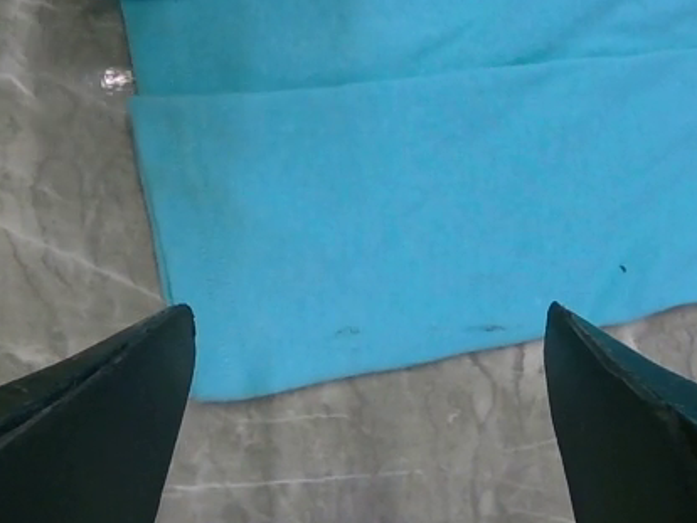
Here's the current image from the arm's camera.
Distance between the point at (224, 2) and the point at (145, 132) please
Give it in meters. Round it. -> 0.05
Distance between the point at (357, 306) and the point at (618, 439) please
Give it in meters. Round it. -> 0.14
Distance between the point at (105, 229) and the point at (133, 520) please
Give it in meters. Round it. -> 0.13
Taking 0.06 m as the threshold, is the point at (133, 520) beyond it from the camera? Write 1 for yes and 0 for no. -> 1
What's the depth to the point at (224, 2)? Give it in meters. Round it. -> 0.23
How much more depth does the point at (105, 229) have than the point at (138, 416)? Give it in meters. Round it. -> 0.11
